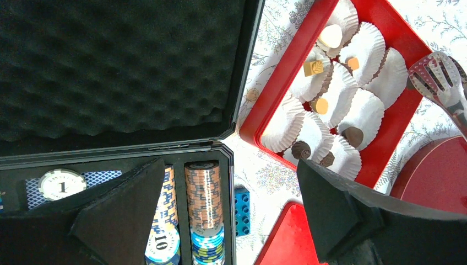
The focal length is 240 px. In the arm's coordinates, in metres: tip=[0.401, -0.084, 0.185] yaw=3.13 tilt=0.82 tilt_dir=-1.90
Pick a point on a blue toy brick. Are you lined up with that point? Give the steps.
Blue toy brick: at (242, 193)
Where the gripper would land, going straight down: (198, 141)
Error right in the image: about 0.066 m
Error up in the image: about -0.079 m
Image right, in the arm's axes = (cos(yaw), sin(yaw)) = (cos(3.13), sin(3.13)) = (-1.000, 0.012)
Image up, in the arm's axes = (-sin(yaw), cos(yaw)) = (-0.012, -1.000)
Move = error right * image right + error up * image up = 0.066 * (-1.000, 0.012) + (-0.079) * (-0.012, -1.000) = (-0.065, 0.080) m
Goal = tip + move = (0.401, -0.084) + (-0.065, 0.080) = (0.336, -0.004) m
Distance to move = sqrt((-0.065)^2 + 0.080^2) = 0.103 m
Lined up (within 0.02 m)? 0.103 >= 0.02, so no
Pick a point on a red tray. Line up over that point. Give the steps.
Red tray: at (376, 12)
Where the gripper would land, going straight down: (198, 141)
Error right in the image: about 0.250 m
Error up in the image: about 0.169 m
Image right, in the arm's axes = (cos(yaw), sin(yaw)) = (cos(3.13), sin(3.13)) = (-1.000, 0.012)
Image up, in the arm's axes = (-sin(yaw), cos(yaw)) = (-0.012, -1.000)
Move = error right * image right + error up * image up = 0.250 * (-1.000, 0.012) + 0.169 * (-0.012, -1.000) = (-0.252, -0.166) m
Goal = tip + move = (0.401, -0.084) + (-0.252, -0.166) = (0.149, -0.250) m
Distance to move = sqrt((-0.252)^2 + (-0.166)^2) = 0.302 m
Lined up before moving (within 0.02 m)? 0.302 >= 0.02, so no
